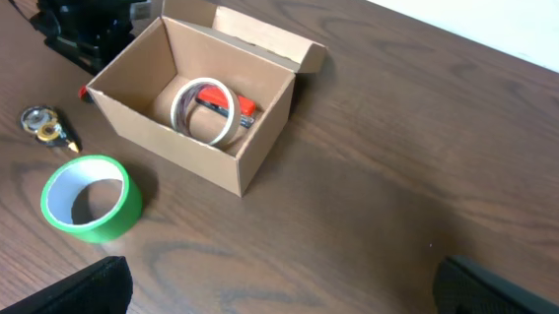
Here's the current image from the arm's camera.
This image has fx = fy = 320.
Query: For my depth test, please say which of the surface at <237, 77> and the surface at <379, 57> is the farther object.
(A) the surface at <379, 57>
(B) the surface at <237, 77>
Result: A
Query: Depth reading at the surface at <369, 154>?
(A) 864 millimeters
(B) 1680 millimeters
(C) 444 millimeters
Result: C
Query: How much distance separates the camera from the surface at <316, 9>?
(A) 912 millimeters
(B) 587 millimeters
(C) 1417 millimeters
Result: B
